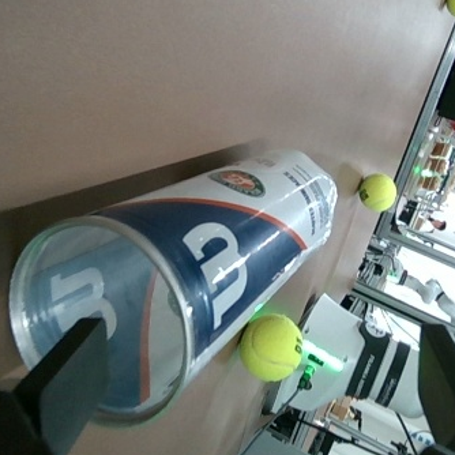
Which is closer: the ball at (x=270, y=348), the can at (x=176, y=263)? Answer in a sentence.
Comparing the ball at (x=270, y=348) and the can at (x=176, y=263), the smaller distance from the camera belongs to the can.
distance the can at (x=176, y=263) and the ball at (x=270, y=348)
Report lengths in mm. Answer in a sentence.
In the real scene, the can at (x=176, y=263) and the ball at (x=270, y=348) are separated by 376mm, point to point.
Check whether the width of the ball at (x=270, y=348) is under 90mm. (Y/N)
Y
